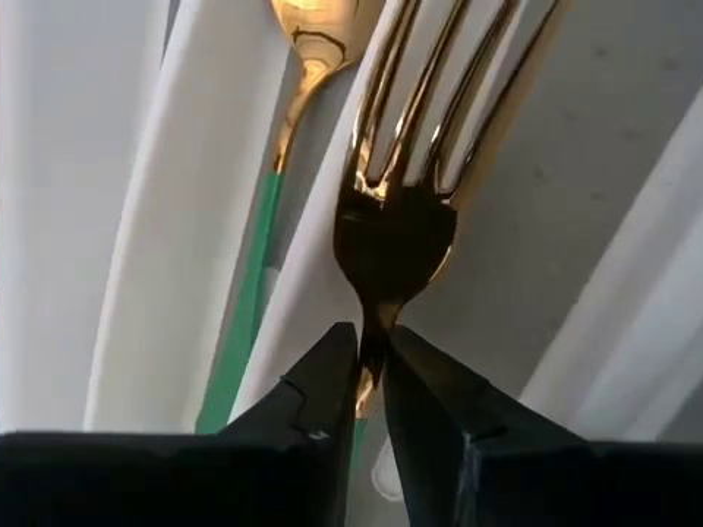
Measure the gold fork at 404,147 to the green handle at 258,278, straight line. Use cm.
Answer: ~7.2 cm
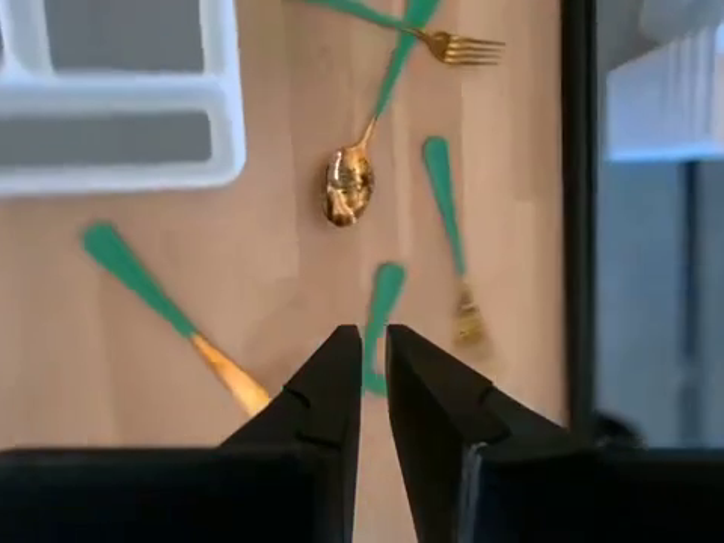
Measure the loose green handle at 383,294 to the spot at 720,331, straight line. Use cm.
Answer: ~184.4 cm
